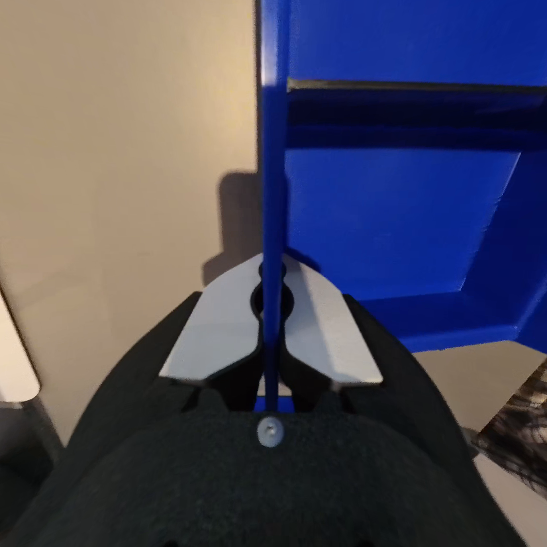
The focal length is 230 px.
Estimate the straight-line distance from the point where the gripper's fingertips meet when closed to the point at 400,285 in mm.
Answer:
127

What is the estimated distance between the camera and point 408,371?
0.067m

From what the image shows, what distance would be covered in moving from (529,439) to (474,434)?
5.9 centimetres

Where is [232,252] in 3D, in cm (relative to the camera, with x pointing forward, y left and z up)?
(18.8, 3.3, 1.7)

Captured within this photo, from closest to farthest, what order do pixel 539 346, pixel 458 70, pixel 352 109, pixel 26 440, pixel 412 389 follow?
1. pixel 412 389
2. pixel 352 109
3. pixel 458 70
4. pixel 539 346
5. pixel 26 440

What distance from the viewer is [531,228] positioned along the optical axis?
160mm

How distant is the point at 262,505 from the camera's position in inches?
1.57

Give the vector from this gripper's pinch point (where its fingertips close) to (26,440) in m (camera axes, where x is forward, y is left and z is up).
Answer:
(0.135, 0.299, -0.212)

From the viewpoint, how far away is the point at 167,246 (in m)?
0.182

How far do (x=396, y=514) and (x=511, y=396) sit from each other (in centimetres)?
42.0

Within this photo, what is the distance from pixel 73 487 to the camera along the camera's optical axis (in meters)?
0.044

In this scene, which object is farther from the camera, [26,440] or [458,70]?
[26,440]

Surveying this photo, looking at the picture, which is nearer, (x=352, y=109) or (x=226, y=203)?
(x=352, y=109)

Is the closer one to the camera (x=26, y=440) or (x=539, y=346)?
(x=539, y=346)

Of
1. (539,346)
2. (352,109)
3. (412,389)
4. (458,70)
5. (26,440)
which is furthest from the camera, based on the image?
(26,440)

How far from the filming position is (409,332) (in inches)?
6.73

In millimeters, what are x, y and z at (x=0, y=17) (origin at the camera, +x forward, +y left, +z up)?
(120, 142, 134)

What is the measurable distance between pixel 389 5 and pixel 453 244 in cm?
16.1

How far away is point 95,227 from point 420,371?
0.214 m

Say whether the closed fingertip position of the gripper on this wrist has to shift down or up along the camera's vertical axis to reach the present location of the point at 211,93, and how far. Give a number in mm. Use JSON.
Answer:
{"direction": "up", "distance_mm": 100}

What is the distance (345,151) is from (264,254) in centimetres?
11.6

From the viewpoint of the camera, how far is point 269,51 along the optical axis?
0.154ft

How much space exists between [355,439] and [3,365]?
1.080 ft

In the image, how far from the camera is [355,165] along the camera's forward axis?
0.153m

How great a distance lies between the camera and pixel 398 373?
0.066 metres

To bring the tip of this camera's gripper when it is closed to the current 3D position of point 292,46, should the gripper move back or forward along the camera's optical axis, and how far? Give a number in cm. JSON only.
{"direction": "back", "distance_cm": 2.2}

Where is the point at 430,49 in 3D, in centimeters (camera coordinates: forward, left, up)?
(12.8, -8.7, 12.5)
